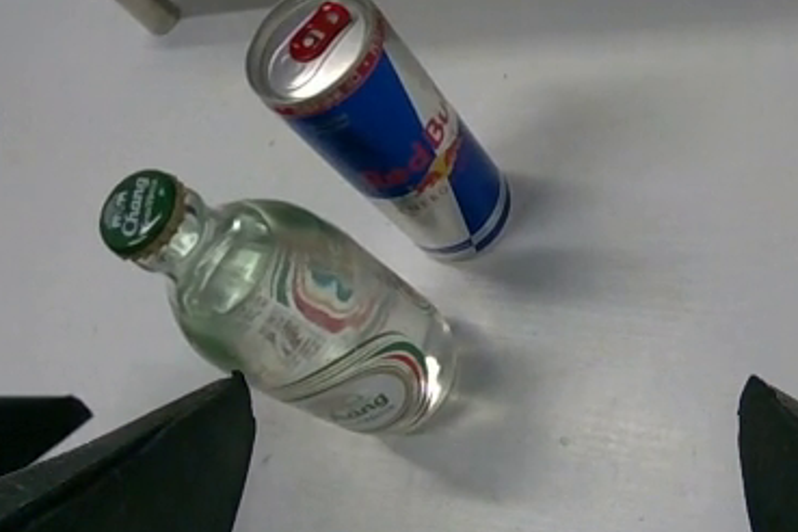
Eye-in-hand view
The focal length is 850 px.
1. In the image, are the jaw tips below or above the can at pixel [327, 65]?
below
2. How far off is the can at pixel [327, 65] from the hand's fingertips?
roughly 180 mm
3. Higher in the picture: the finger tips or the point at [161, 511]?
the finger tips
